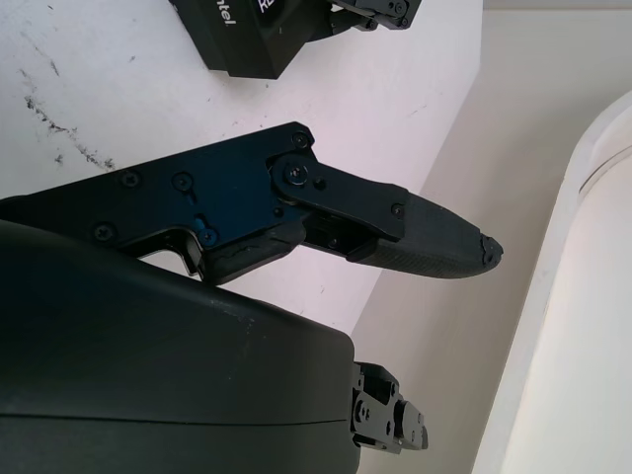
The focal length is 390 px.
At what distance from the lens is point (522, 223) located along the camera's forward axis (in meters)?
1.112

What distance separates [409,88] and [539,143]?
0.804 m

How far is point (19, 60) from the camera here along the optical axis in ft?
0.617

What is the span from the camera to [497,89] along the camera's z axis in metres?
1.358

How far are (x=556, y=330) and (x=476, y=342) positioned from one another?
7.44 inches

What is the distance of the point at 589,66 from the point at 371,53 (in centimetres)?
119.9

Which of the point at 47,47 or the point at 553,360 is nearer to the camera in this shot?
the point at 47,47

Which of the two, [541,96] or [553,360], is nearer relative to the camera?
[553,360]

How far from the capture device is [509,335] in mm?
990

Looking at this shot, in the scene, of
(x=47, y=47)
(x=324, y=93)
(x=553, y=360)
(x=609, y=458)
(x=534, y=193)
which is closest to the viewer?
(x=47, y=47)

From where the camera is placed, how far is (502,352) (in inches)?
38.52

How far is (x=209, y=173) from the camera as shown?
82 millimetres

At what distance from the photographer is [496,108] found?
132.5 centimetres

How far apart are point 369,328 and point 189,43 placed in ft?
3.123

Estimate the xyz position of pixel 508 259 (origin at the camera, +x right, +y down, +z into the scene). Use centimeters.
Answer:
(51.4, 5.8, 107.8)

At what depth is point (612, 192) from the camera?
3.439 ft

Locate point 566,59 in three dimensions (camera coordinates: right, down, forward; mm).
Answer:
(835, -616, 1324)
